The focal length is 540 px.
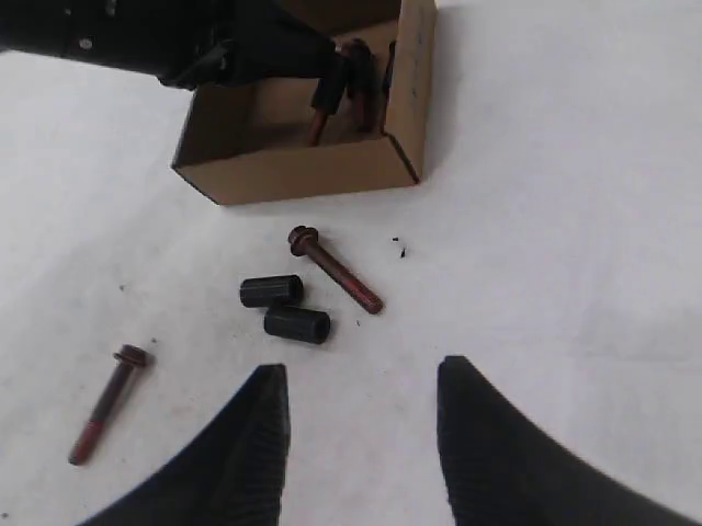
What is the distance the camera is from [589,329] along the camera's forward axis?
231 mm

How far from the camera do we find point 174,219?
1.151 ft

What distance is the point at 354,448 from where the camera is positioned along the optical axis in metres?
0.247

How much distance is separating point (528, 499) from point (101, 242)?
35.6cm

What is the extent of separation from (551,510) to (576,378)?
0.176m

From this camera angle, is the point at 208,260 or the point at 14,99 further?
the point at 14,99

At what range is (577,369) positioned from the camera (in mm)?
226

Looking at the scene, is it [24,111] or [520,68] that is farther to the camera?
[24,111]

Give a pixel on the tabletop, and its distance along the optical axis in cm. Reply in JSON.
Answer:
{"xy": [548, 219], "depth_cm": 25.7}

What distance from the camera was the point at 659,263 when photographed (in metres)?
0.231

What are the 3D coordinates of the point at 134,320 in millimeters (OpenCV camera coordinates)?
(-133, 49, 327)

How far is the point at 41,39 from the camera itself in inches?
9.33

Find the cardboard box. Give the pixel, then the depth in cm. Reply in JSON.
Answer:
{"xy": [297, 176], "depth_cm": 29.9}

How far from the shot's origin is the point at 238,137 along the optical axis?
1.219ft

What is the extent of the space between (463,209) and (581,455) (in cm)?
12.3

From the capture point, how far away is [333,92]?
0.317 m

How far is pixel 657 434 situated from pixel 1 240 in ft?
1.430

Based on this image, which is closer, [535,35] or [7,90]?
[535,35]

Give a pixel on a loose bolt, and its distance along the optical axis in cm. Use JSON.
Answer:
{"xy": [335, 269], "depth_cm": 28.2}

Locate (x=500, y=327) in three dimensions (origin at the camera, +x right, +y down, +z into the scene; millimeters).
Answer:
(66, 40, 245)
